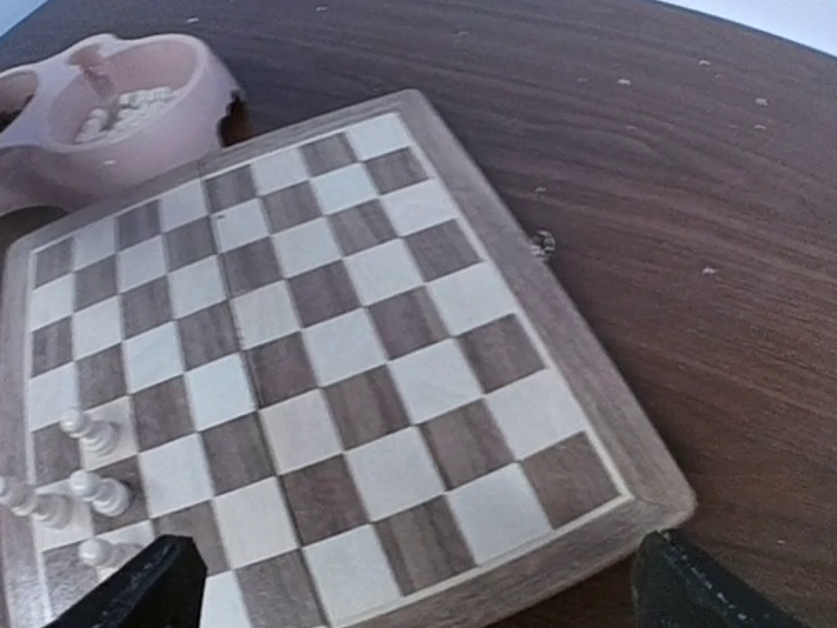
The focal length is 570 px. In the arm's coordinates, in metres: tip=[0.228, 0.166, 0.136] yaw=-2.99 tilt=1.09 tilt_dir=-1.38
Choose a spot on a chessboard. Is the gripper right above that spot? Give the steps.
Chessboard: pixel (329, 352)
Going straight down, the gripper lands at: (443, 612)
Error right in the picture ~ -0.045 m
Error up in the picture ~ 0.108 m
Picture right, in the arm's axes = (cos(yaw), sin(yaw)) = (cos(-2.99), sin(-2.99)) = (-0.989, -0.151)
Picture up, in the arm's axes = (-sin(yaw), cos(yaw)) = (0.151, -0.989)
Move = error right * picture right + error up * picture up = -0.045 * (-0.989, -0.151) + 0.108 * (0.151, -0.989) = (0.061, -0.100) m
New position = tip + move = (0.228, 0.166) + (0.061, -0.100) = (0.289, 0.066) m
Length of the move = sqrt(0.061**2 + (-0.100)**2) = 0.117 m
Lined up (within 0.02 m)? 0.117 >= 0.02, so no
